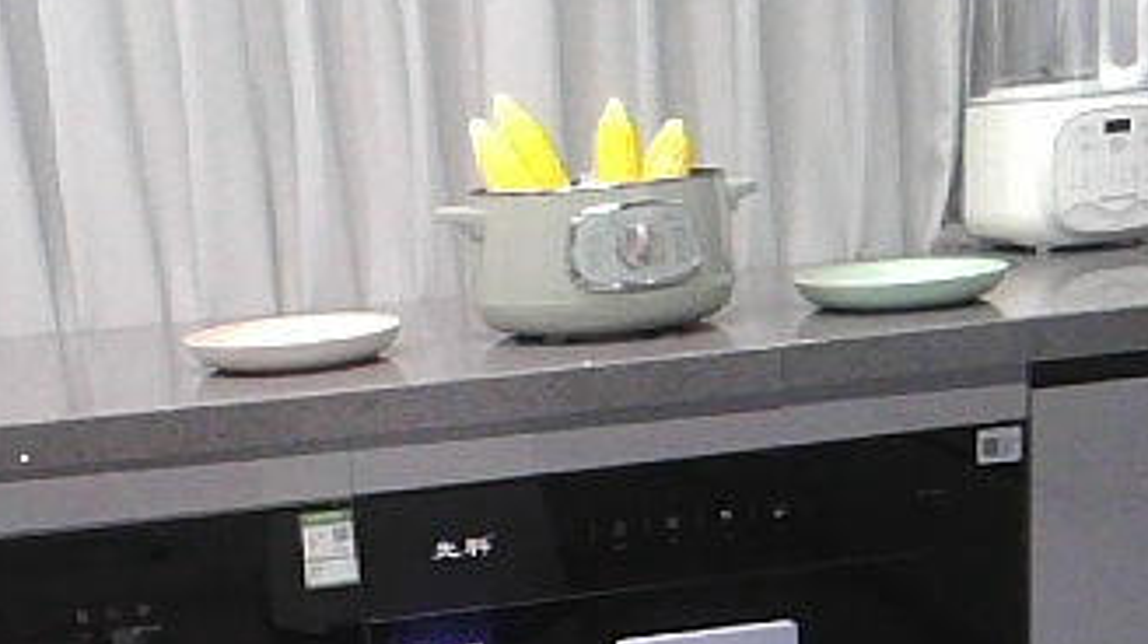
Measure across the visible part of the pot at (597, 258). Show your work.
Real size ≈ 22.3 cm
Endpoints: (477, 272), (727, 245)
Apparent size = sqrt((727 - 477)^2 + (272 - 245)^2) = 251 px
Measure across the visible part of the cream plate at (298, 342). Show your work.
Real size ≈ 17.3 cm
Endpoints: (199, 354), (397, 332)
Apparent size = sqrt((397 - 199)^2 + (354 - 332)^2) = 199 px
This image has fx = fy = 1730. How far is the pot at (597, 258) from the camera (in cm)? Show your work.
Depth = focal length * real size / apparent size = 1730 * 22.3 / 251 = 153.7 cm
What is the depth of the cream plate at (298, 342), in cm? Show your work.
Depth = focal length * real size / apparent size = 1730 * 17.3 / 199 = 150.4 cm
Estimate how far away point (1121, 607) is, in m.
1.554
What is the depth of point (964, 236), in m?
2.051
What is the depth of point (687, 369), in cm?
142.3
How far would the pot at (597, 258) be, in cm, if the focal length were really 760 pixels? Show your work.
Depth = focal length * real size / apparent size = 760 * 22.3 / 251 = 67.5 cm
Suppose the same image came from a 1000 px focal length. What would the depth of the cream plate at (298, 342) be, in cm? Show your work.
Depth = focal length * real size / apparent size = 1000 * 17.3 / 199 = 86.9 cm
